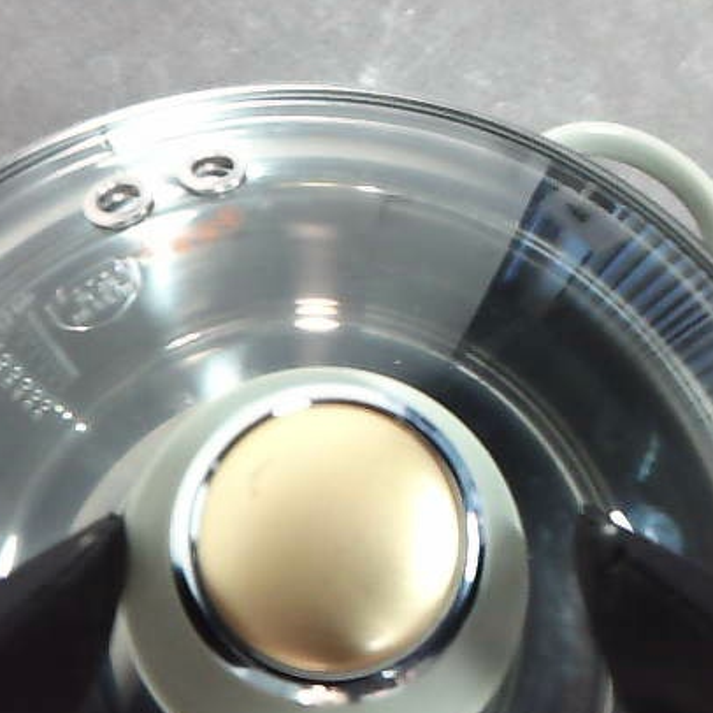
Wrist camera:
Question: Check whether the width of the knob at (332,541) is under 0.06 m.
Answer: yes

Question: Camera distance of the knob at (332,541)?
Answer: ~0.114 m

